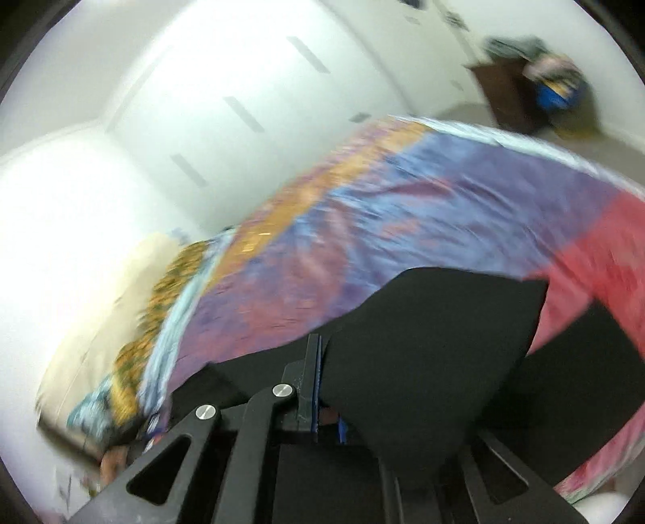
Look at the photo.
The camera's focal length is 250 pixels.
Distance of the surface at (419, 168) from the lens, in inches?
about 20.3 in
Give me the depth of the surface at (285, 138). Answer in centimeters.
about 175.3 cm
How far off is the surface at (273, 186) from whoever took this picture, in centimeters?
about 199.7 cm
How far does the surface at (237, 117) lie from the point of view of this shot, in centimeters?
about 161.6 cm
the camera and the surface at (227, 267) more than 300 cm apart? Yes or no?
no
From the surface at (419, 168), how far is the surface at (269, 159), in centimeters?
about 164.1 cm
